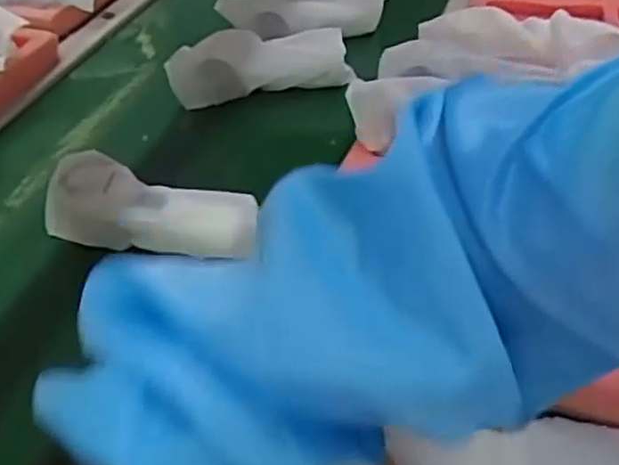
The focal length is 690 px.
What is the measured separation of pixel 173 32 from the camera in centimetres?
107.3

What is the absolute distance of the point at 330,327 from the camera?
25.8 cm

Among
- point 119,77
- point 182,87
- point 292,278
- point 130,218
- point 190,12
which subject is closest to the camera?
point 292,278

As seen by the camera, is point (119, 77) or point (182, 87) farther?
point (119, 77)

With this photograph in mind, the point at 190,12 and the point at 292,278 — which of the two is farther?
the point at 190,12

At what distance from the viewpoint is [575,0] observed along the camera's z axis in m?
0.809

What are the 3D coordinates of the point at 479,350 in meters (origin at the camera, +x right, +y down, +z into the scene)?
(0.061, 0.042, 0.248)

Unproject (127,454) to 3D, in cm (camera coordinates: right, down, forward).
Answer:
(-6.1, 7.5, 24.6)

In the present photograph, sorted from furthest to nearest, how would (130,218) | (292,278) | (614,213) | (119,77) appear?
(119,77) > (130,218) > (292,278) > (614,213)

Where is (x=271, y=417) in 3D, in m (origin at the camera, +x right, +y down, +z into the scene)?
(-0.013, 0.067, 0.257)

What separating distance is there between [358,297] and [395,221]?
33mm

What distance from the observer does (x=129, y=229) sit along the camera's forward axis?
0.566 metres

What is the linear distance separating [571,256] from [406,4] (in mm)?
876

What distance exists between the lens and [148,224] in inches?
21.83

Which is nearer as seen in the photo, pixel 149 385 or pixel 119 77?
pixel 149 385

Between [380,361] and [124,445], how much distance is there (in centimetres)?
9.3

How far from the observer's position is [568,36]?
63.1cm

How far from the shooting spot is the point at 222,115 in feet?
2.427

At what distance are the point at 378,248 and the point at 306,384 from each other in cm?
5.7

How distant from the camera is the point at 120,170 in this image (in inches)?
22.63

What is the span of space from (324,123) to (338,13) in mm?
152

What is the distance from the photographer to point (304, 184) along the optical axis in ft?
0.984

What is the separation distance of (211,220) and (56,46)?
39.9 cm
